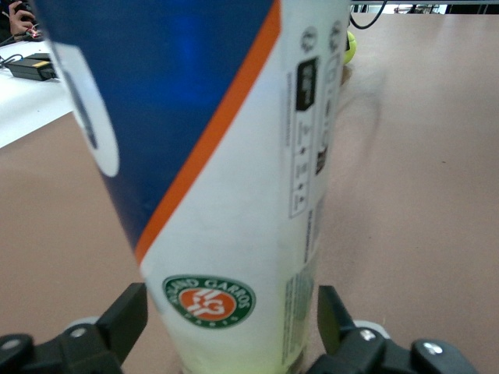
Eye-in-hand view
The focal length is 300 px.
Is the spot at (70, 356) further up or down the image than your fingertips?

Down

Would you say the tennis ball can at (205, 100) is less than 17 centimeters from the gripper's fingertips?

Yep

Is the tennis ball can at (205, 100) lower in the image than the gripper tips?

Nope

